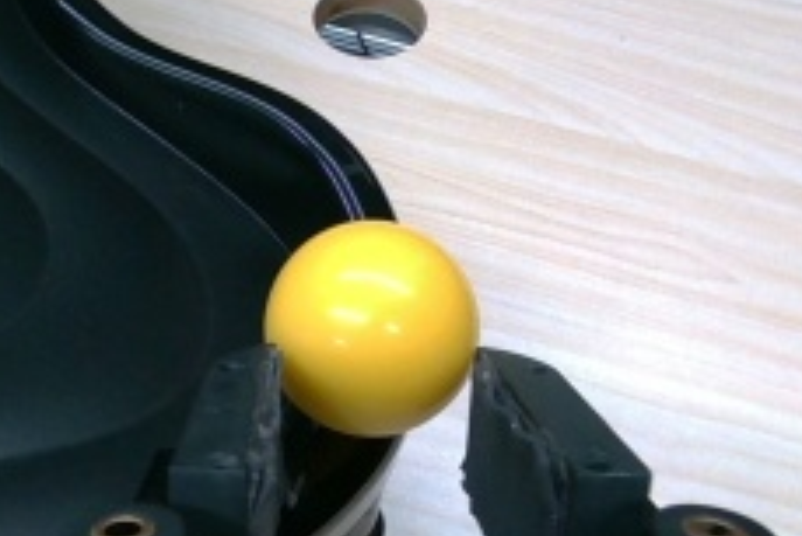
- The yellow ball — how wide is it in reality? Answer in a sentence.
- The yellow ball has a width of 0.035 m.
- Say the depth of the yellow ball. Answer in a sentence.
- The distance from the camera to the yellow ball is 0.113 m.
